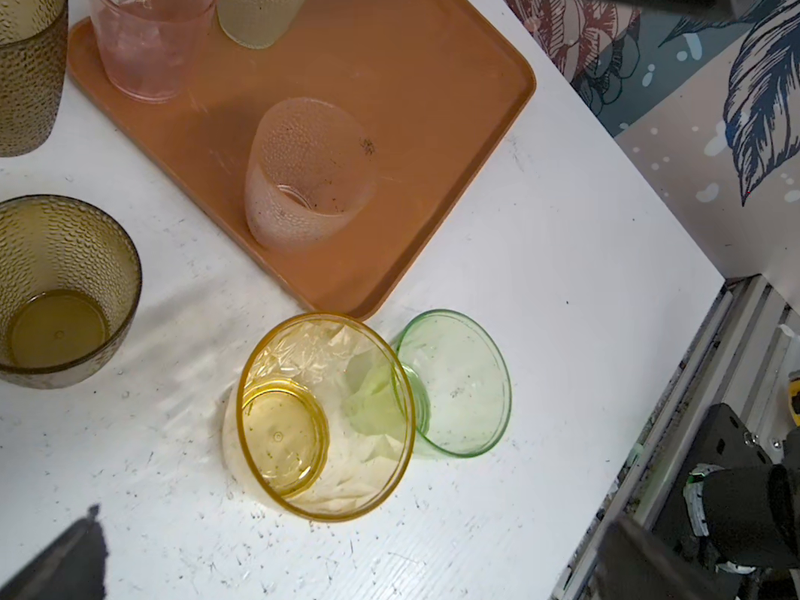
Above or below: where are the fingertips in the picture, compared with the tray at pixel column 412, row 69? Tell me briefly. The fingertips appear below the tray at pixel column 412, row 69 in the picture.
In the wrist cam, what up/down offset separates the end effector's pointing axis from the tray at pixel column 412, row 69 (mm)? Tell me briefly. Roughly 17mm up.
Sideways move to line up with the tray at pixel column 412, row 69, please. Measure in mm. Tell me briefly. Best guess: 63mm right.
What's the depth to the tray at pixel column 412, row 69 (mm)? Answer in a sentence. The camera is 473mm from the tray at pixel column 412, row 69.
